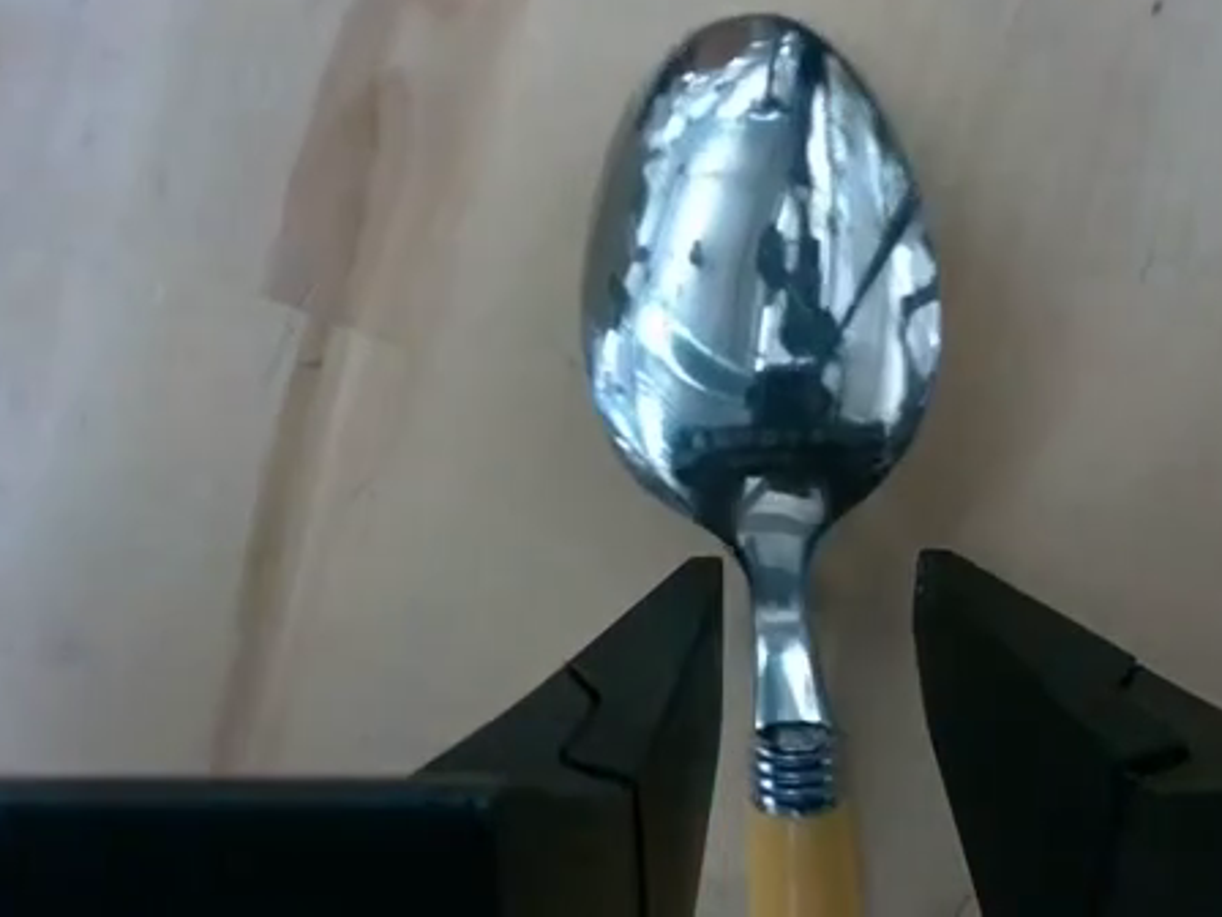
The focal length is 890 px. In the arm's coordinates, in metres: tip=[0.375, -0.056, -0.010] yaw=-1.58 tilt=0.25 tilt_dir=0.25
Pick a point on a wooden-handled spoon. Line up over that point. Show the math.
Wooden-handled spoon: at (767, 454)
Going straight down, the gripper lands at: (823, 588)
Gap right in the picture ~ -0.006 m
Gap up in the picture ~ 0.018 m
Picture right, in the arm's axes = (cos(yaw), sin(yaw)) = (cos(-1.58), sin(-1.58)) = (-0.009, -1.000)
Picture up, in the arm's axes = (-sin(yaw), cos(yaw)) = (1.000, -0.009)
Move = gap right * picture right + gap up * picture up = -0.006 * (-0.009, -1.000) + 0.018 * (1.000, -0.009) = (0.018, 0.006) m
New position = tip + move = (0.375, -0.056) + (0.018, 0.006) = (0.393, -0.050) m
Distance to move = sqrt(0.018**2 + 0.006**2) = 0.019 m
Lined up before moving (within 0.02 m)? 0.019 < 0.02, so yes
